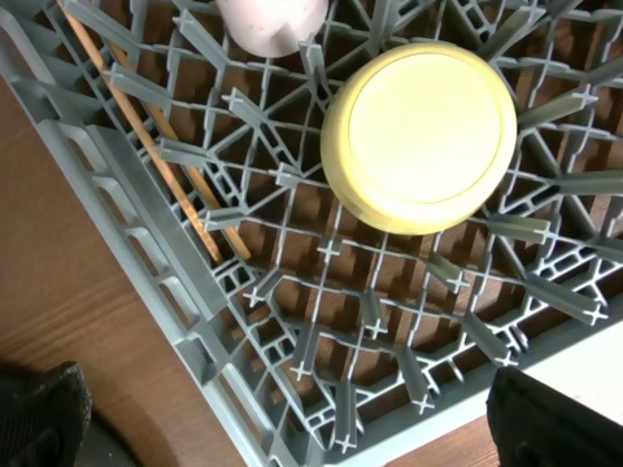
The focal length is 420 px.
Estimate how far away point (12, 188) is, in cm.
37.7
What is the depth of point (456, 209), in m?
0.234
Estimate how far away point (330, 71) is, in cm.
31.3
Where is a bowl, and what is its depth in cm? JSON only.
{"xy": [419, 136], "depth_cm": 23.1}
